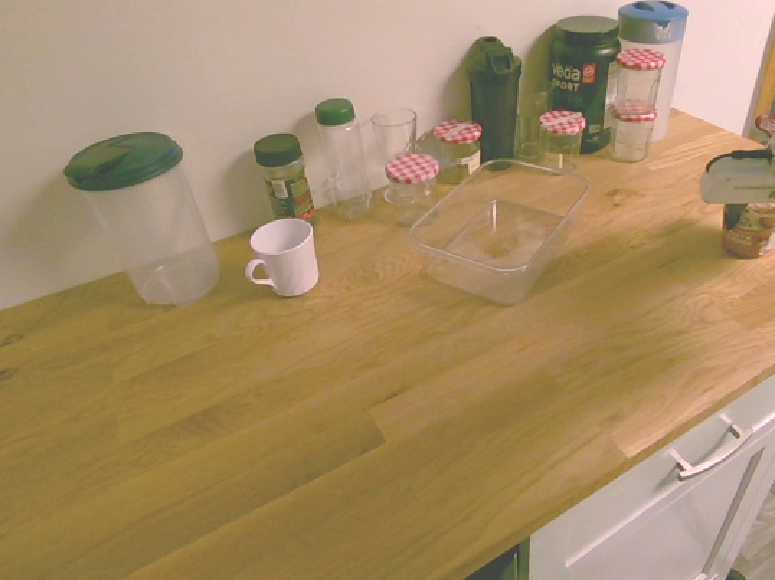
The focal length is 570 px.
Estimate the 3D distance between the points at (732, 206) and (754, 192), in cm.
5.4
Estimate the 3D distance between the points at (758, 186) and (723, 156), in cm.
7.0
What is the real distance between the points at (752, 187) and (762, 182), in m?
0.017
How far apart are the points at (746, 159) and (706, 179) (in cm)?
5.8
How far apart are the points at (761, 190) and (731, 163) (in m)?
0.063
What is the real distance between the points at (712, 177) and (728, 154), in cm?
3.9
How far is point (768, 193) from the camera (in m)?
0.692
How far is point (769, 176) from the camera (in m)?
0.655
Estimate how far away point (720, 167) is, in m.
0.668
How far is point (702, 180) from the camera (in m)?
0.711
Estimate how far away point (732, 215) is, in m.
0.765
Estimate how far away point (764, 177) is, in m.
0.658
